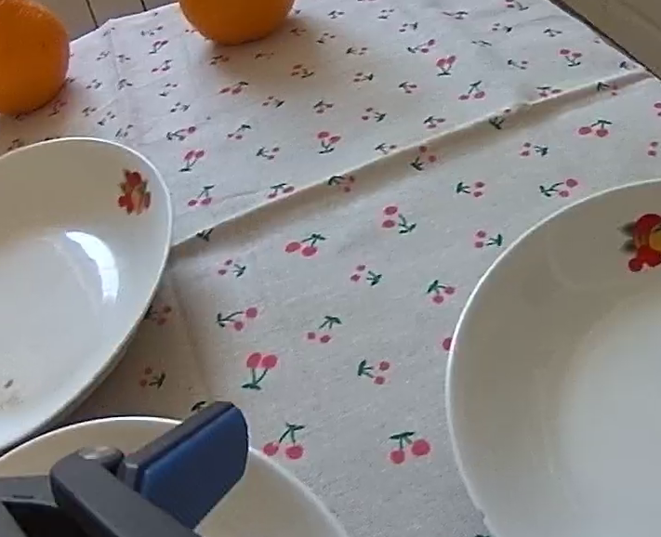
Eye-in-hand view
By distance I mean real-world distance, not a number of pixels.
Tell me how far it is between point x=218, y=522 and point x=484, y=58. Tell me briefly.
Around 287 millimetres.
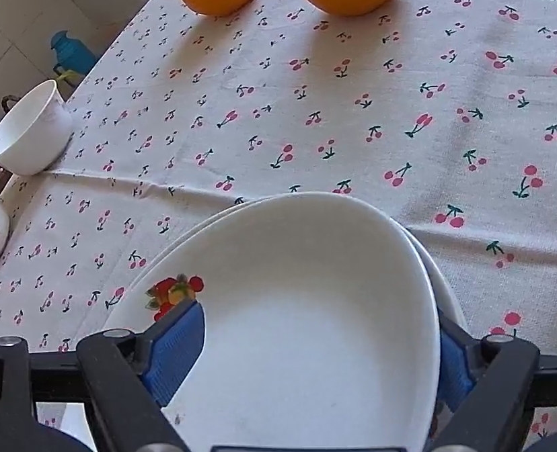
Tell me how far it is between point x=508, y=311 and point x=341, y=391. Tell me briefly.
Around 87 millimetres.
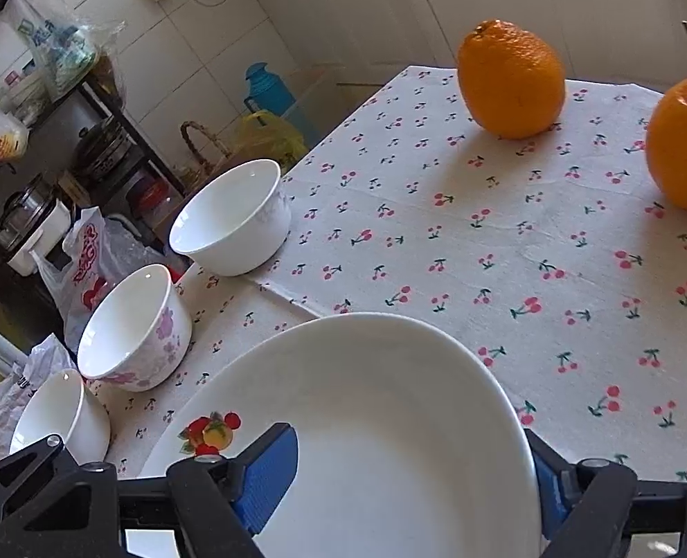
Tell me how far it is between point x=23, y=55 and point x=447, y=57. Tell me briefly.
Around 1377 millimetres.
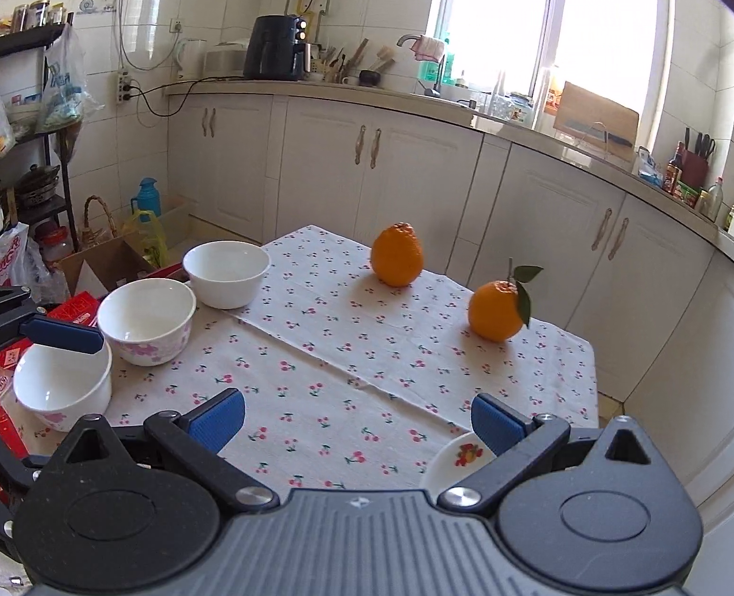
Tell me how far it is between point x=438, y=153 and point x=589, y=182. Tell me briefly.
Around 484 millimetres.
